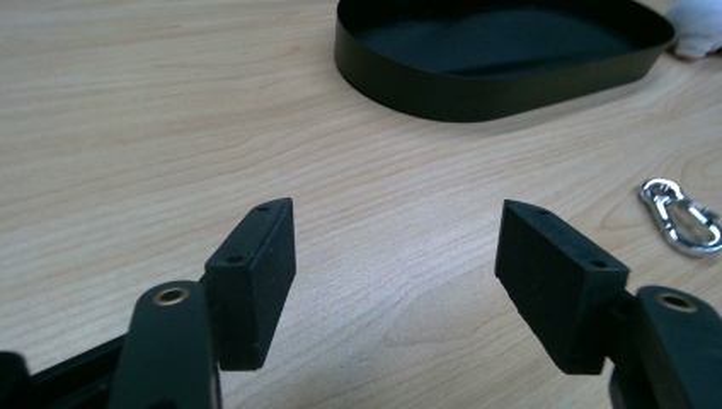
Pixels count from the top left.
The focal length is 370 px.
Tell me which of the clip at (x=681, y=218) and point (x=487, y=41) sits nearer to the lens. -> clip at (x=681, y=218)
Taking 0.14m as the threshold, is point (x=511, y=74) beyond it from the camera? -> Yes
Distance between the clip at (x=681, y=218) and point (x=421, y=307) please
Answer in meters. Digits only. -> 0.156
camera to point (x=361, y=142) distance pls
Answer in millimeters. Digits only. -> 212
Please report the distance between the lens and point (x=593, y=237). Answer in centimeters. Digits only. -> 18.0
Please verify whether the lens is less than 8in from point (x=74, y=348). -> Yes
